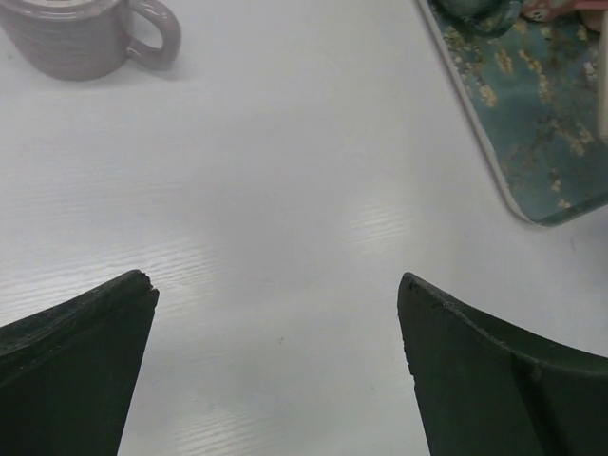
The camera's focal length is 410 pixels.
| the mug at (69, 35) side relative to gripper (left/right) | Left. |
| the mug at (69, 35) along-axis offset from the jaw tips | 19.1 cm. |
